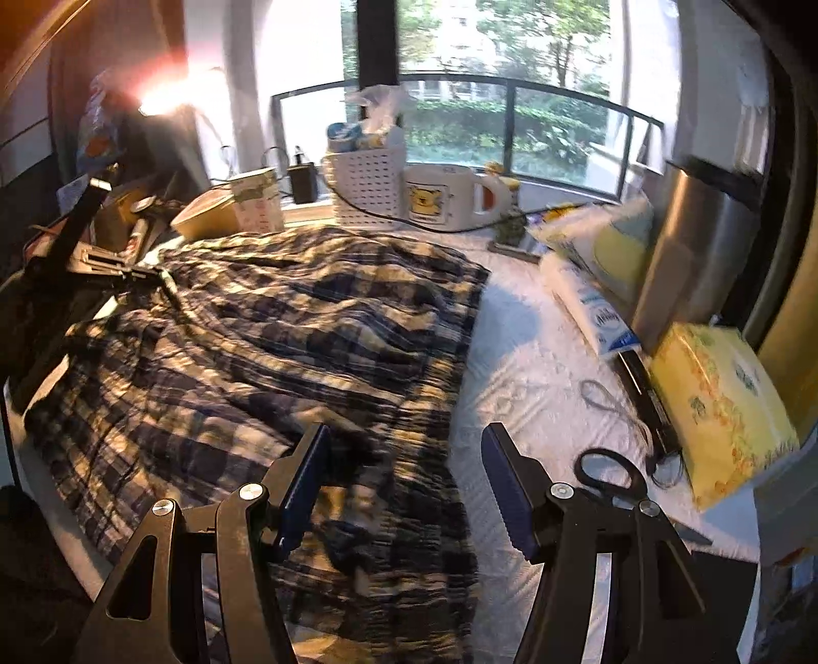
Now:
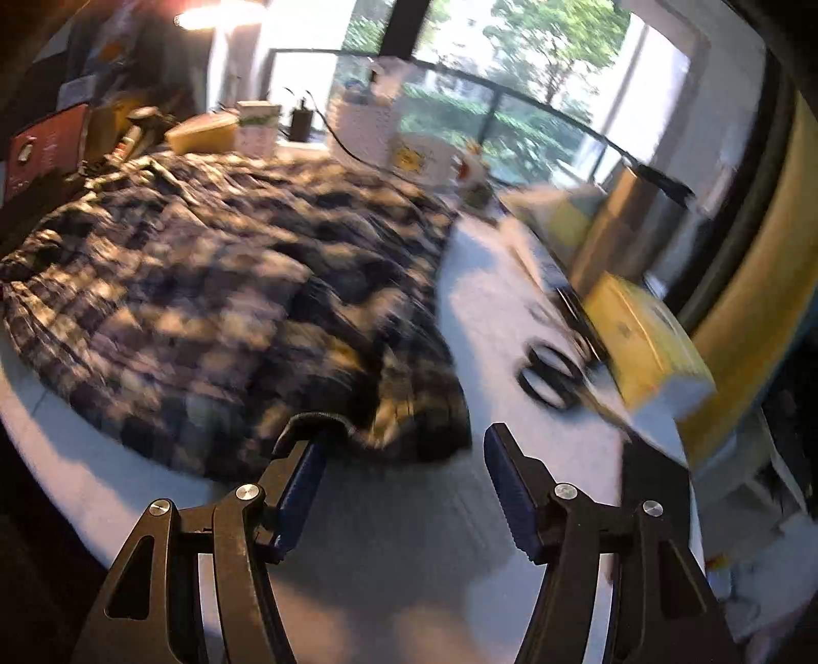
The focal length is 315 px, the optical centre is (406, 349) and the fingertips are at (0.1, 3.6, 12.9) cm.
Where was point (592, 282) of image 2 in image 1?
[659, 332]
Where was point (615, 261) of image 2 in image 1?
[683, 298]
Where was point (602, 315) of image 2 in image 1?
[672, 380]
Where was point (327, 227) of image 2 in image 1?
[321, 343]
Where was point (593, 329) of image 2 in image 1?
[660, 407]
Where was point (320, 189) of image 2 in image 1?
[319, 274]
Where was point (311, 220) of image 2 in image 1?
[306, 331]
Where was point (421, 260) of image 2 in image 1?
[439, 362]
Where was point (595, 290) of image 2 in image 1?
[662, 347]
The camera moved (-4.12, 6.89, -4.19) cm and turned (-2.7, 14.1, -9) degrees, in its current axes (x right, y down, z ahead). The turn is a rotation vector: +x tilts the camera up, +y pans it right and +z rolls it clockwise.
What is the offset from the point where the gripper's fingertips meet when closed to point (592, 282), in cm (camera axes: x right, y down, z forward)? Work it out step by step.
Same point in image 1: (659, 332)
Lens distortion: too large to triangulate
Depth ~ 27.9 cm
Right of the camera ~ 19.2 cm
Down from the camera ~ -7.0 cm
Offset = (right, down, depth) - fingertips = (19.2, -7.0, 27.9) - (0.1, 3.6, 12.9) = (19.1, -10.6, 15.0) cm
If I closed now, would that point be between the fingertips? no
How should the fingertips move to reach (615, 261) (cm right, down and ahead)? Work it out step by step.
Same point in image 1: (683, 298)
Lens distortion: too large to triangulate
Depth ~ 25.1 cm
Right of the camera ~ 20.5 cm
Down from the camera ~ -8.7 cm
Offset = (right, down, depth) - fingertips = (20.5, -8.7, 25.1) - (0.1, 3.6, 12.9) = (20.4, -12.3, 12.2) cm
If I closed now, would that point be between the fingertips? no
